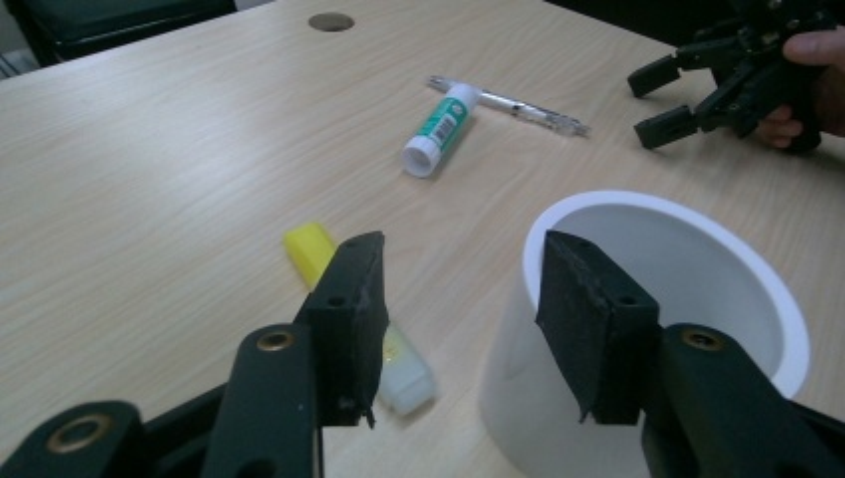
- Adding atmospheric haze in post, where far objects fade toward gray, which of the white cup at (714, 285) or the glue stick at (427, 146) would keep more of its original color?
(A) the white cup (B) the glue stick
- A
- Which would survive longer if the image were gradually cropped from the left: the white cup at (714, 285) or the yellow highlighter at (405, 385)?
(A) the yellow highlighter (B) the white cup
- B
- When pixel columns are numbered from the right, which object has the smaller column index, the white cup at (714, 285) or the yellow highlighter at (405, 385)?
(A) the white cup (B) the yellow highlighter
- A
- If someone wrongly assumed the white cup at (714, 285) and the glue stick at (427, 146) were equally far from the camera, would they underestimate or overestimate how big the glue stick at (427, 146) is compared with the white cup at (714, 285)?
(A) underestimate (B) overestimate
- A
